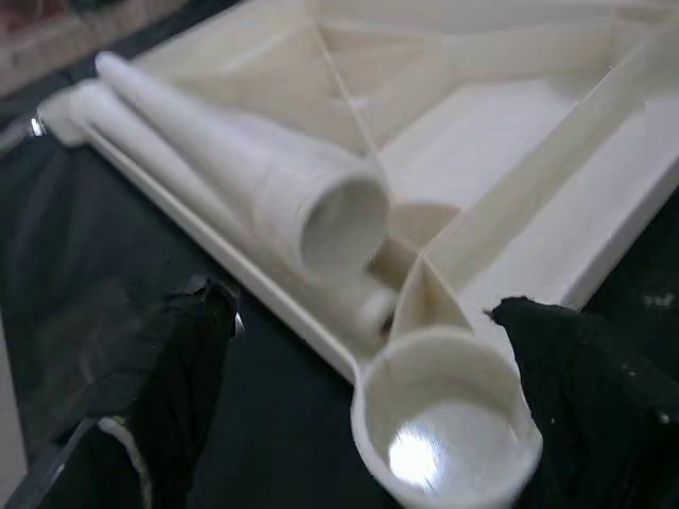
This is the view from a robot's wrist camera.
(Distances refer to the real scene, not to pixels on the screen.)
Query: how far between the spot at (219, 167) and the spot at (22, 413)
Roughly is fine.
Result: 17 cm or so.
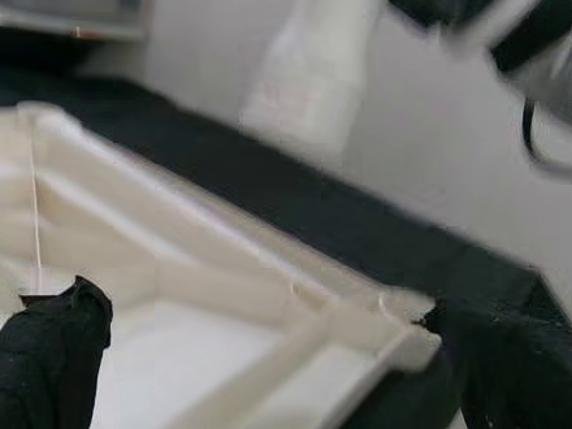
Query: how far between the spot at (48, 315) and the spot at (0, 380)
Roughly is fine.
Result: 2 cm or so.
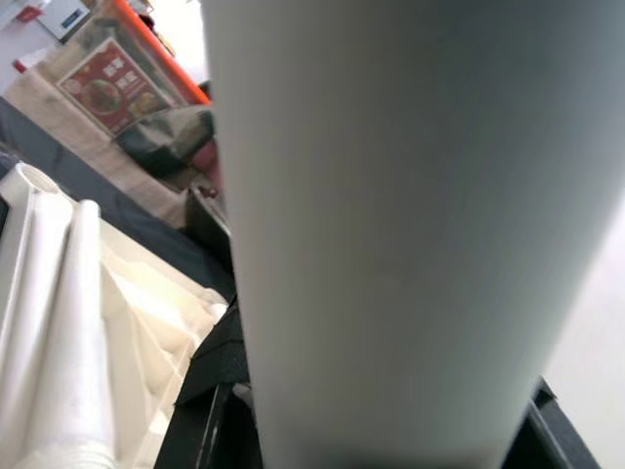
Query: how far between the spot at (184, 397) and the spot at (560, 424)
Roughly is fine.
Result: 6 cm or so.
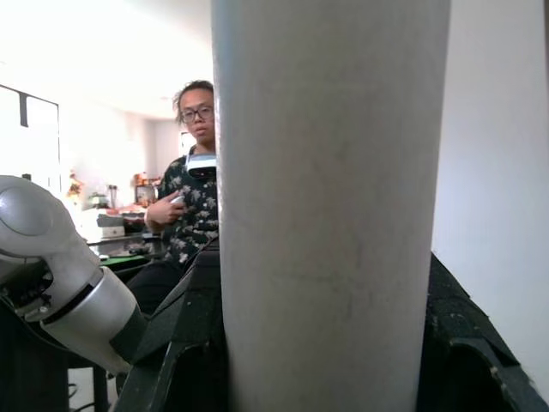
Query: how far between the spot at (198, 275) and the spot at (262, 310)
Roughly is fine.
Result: 2 cm or so.
